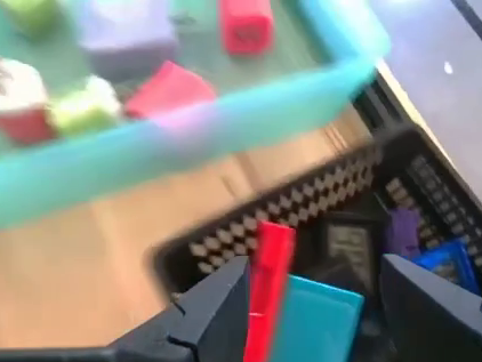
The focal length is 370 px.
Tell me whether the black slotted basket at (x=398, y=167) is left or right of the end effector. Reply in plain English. Going by the photo, right.
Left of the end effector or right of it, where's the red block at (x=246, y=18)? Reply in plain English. Easy: left.
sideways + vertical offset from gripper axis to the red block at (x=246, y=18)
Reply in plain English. Go 3.8 cm to the left and 8.7 cm up.
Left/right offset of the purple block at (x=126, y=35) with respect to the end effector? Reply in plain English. About 11.1 cm to the left, I think.
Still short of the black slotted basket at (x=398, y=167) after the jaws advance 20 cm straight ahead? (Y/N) N
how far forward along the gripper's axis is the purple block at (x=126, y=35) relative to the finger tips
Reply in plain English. About 15.5 cm along the axis.
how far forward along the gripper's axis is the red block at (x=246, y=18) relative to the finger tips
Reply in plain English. 17.6 cm forward.
